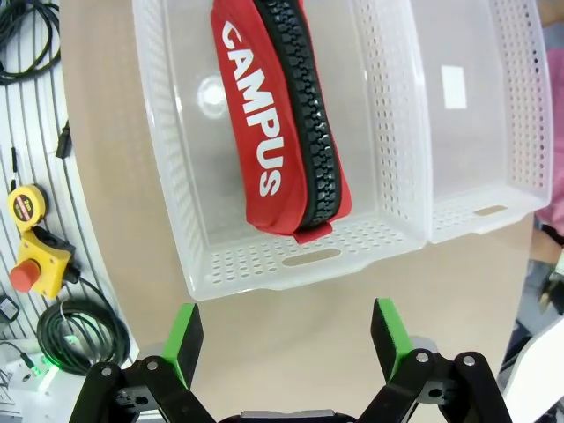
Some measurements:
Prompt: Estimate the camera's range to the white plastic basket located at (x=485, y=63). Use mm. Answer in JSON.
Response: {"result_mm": 313}

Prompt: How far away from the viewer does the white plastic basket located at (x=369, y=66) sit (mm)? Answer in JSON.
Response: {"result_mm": 284}

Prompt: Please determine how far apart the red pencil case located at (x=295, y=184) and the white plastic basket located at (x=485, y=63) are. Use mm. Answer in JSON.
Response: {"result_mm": 316}

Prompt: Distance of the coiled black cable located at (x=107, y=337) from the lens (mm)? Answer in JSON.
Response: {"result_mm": 441}

